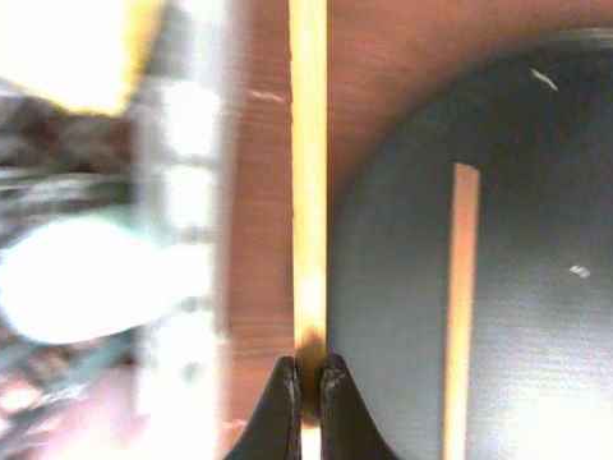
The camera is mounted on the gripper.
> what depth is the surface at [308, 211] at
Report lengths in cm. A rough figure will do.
About 9 cm.
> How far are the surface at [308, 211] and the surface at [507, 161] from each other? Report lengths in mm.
Approximately 234 mm.
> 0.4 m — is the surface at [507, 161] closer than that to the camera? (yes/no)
yes
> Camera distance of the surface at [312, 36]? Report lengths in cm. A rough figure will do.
About 9 cm.
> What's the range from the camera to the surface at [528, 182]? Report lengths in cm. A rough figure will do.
That's 28 cm.
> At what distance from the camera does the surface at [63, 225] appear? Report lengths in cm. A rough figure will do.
Roughly 20 cm.
